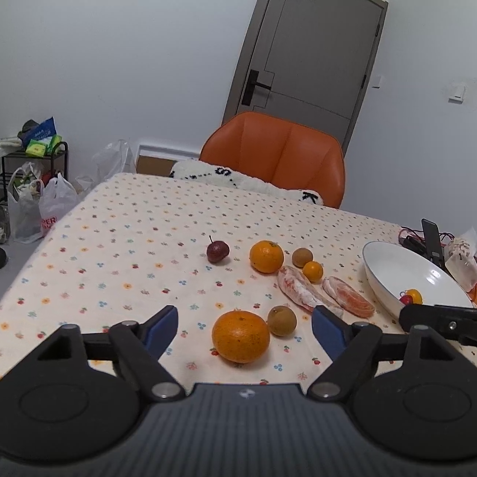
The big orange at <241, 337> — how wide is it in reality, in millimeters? 44 mm
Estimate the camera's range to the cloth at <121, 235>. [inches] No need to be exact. 12 in
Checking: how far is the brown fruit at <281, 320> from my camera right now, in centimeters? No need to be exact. 23 cm
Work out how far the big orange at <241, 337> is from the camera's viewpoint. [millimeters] 186 mm
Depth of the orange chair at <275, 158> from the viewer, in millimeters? 894 mm
